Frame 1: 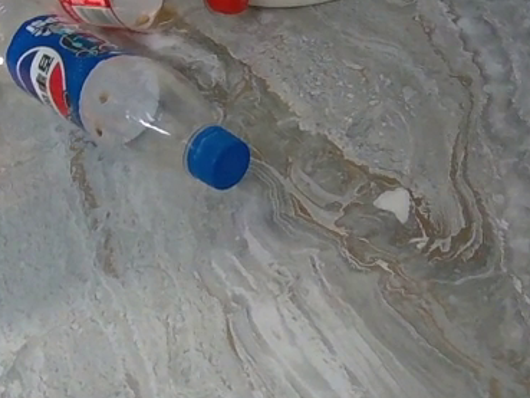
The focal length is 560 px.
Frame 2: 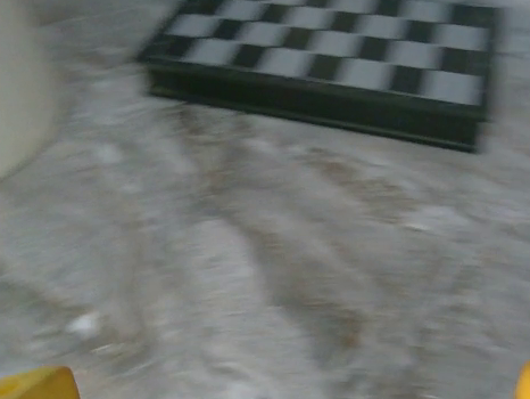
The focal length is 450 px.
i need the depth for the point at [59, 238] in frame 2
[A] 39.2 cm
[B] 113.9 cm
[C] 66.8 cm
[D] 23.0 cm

[A] 39.2 cm

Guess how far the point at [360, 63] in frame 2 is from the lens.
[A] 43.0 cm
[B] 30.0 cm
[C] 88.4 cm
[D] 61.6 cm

[A] 43.0 cm

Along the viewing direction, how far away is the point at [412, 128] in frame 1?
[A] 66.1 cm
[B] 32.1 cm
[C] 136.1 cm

[B] 32.1 cm

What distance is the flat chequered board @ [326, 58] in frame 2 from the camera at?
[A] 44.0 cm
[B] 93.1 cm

[A] 44.0 cm

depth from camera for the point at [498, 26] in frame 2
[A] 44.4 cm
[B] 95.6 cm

[A] 44.4 cm

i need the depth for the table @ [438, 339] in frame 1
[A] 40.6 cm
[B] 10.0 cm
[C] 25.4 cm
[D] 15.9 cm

[C] 25.4 cm

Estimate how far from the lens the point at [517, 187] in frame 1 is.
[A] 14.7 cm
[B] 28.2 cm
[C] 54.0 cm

[B] 28.2 cm

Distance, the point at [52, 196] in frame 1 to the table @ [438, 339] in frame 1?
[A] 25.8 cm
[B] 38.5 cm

[A] 25.8 cm

